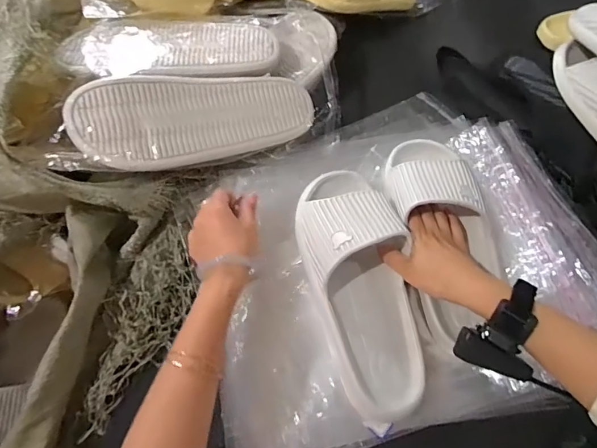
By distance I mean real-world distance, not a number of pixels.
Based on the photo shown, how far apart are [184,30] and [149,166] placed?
21.2cm

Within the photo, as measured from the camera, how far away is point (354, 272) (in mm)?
483

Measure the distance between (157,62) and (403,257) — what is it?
0.39 m

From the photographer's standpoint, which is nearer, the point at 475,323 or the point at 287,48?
the point at 475,323

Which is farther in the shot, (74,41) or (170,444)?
(74,41)

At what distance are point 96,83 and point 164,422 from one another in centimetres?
37.4

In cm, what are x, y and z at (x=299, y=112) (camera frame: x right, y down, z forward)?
(0.3, -14.9, 56.2)

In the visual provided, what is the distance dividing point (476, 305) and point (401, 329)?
86 millimetres

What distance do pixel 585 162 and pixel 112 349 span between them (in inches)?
23.75

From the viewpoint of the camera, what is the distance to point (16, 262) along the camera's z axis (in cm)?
67.5

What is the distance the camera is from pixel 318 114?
568 mm

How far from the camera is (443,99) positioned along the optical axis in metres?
0.66

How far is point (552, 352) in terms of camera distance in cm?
37.1

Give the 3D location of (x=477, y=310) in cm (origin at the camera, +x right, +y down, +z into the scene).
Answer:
(17.3, 8.2, 40.3)

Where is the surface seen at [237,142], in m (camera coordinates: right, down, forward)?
(-0.077, -0.105, 0.548)

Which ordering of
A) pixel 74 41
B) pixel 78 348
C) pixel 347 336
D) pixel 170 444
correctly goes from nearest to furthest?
pixel 170 444 → pixel 347 336 → pixel 78 348 → pixel 74 41

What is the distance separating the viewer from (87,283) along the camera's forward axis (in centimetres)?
48.9

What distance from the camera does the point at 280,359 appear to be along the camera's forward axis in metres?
0.47

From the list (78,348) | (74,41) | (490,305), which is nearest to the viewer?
(490,305)

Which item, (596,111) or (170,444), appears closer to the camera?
(170,444)

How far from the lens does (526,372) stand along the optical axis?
40.9 centimetres

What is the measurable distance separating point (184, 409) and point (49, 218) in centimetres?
39.7

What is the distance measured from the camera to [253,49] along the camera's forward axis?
1.883 feet
